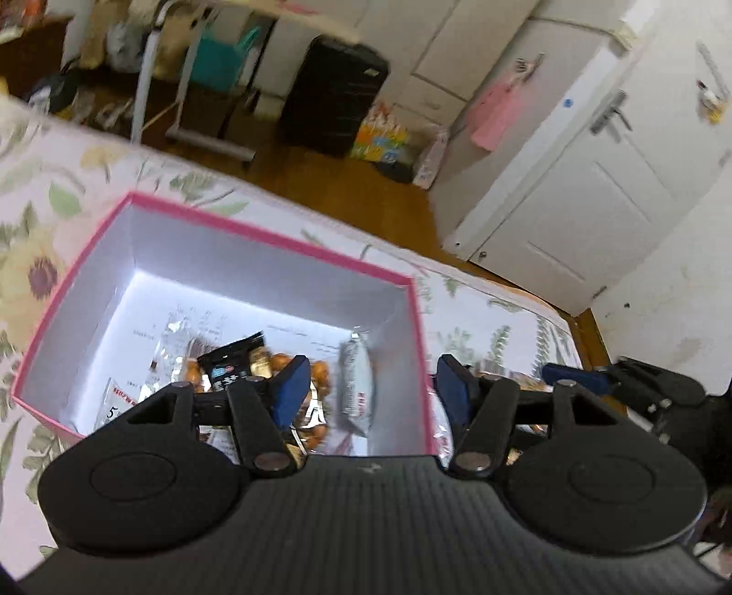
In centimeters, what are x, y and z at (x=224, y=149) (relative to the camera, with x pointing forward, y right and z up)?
(115.9, -55.6, 51.2)

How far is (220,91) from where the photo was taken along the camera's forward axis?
3.919ft

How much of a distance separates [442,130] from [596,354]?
1.461 meters

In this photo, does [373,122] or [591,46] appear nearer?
[591,46]

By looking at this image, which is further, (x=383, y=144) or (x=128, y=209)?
(x=383, y=144)

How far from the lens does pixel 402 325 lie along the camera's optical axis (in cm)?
32.2

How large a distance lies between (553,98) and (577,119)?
0.381ft

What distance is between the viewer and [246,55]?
1.187m

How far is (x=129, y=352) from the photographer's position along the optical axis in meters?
0.256

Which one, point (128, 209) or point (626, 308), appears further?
point (626, 308)

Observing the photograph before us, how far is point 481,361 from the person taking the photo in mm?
438

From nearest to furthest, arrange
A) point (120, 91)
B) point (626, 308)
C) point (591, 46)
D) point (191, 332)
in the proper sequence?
point (191, 332) < point (591, 46) < point (120, 91) < point (626, 308)

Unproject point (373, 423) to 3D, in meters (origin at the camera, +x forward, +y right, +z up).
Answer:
(0.314, 0.003, -0.137)

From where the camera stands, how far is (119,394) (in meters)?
0.211

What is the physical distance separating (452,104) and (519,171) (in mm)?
651

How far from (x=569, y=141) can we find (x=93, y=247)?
1390mm

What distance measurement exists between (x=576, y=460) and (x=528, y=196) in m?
1.395

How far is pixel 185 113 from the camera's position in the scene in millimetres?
1113

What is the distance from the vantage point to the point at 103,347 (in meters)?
0.243

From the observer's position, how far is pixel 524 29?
1241mm

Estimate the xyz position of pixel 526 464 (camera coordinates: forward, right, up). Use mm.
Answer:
(56, 31, -36)

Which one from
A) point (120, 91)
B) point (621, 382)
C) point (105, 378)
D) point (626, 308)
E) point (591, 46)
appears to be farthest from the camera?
point (626, 308)

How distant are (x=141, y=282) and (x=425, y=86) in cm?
163.0
